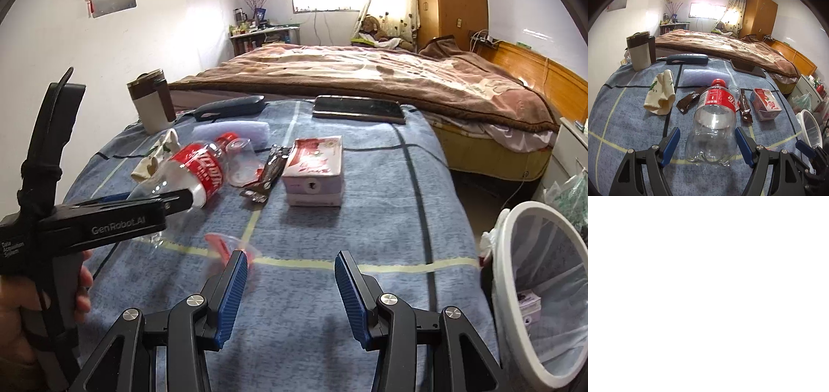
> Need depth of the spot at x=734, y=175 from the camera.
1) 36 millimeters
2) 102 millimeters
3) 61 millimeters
2
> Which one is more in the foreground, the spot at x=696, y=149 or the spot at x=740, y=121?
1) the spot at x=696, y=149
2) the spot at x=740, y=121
1
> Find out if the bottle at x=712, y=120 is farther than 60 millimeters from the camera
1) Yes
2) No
1
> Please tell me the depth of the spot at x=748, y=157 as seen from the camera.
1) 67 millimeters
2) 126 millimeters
1
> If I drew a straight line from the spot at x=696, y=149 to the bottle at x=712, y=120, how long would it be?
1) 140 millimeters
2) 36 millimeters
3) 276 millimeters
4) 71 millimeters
2
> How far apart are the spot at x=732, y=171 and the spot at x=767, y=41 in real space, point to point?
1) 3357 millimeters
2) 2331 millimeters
2
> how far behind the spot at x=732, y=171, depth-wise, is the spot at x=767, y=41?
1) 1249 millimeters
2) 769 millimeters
1
